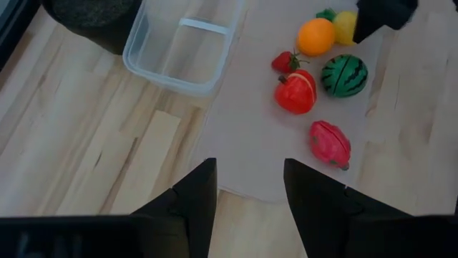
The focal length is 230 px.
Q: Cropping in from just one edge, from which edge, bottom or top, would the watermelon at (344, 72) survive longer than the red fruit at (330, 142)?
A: Bottom.
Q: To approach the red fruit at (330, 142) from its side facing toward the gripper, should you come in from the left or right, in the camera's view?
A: Left.
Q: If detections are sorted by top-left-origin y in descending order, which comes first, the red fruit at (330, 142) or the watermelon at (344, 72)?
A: The red fruit.
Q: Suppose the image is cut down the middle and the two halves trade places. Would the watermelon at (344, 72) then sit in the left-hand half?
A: Yes.
